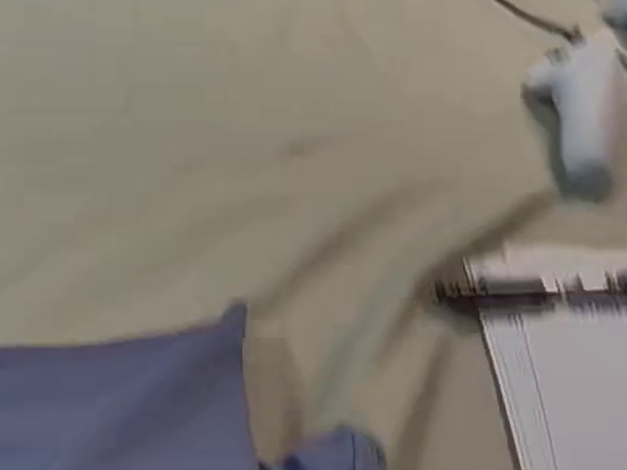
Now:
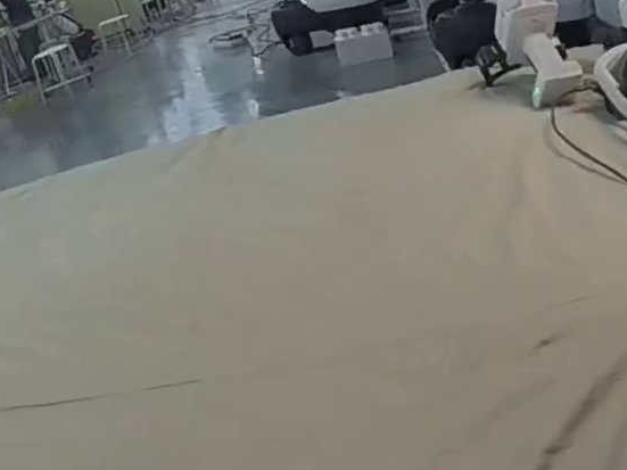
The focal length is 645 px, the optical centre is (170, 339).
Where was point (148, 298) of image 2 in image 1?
out of view
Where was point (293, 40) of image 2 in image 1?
out of view
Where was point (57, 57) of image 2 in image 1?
out of view
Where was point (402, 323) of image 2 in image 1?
[190, 80]
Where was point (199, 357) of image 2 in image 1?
out of view
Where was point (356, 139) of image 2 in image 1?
out of view
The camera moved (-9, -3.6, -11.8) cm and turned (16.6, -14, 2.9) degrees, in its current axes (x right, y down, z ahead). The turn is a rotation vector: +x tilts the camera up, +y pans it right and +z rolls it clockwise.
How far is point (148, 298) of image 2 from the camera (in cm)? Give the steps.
In image 1: out of view, so can't triangulate
Estimated depth ~ 69.1 cm
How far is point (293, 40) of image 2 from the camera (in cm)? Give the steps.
In image 1: out of view, so can't triangulate
Estimated depth ~ 379.0 cm
